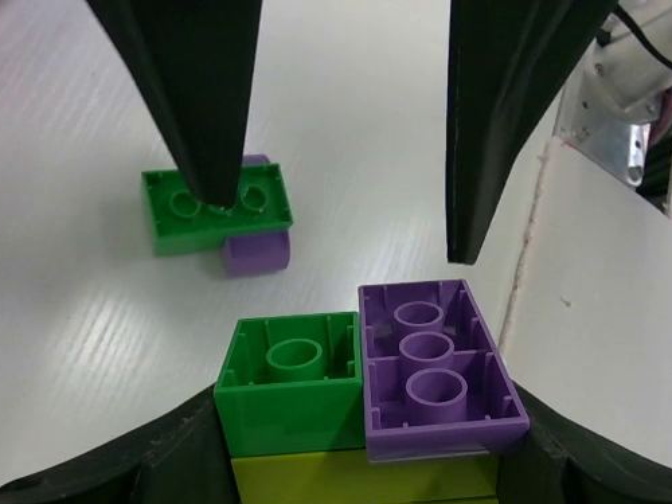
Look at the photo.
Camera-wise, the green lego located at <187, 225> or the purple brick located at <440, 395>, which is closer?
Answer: The purple brick.
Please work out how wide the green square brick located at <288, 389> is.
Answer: 3.2 cm.
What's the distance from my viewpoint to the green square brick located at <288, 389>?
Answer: 11.6 cm.
